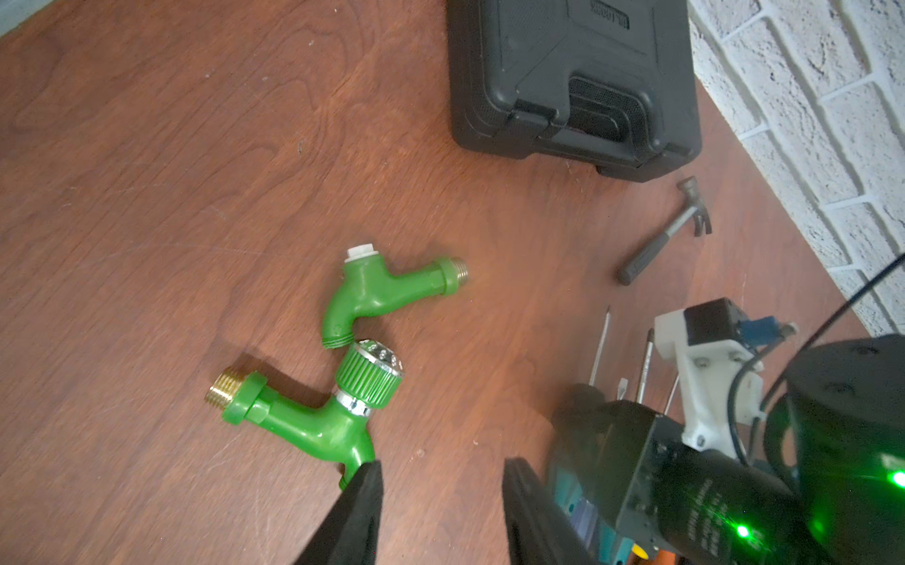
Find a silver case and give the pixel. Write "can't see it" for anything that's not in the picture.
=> can't see it
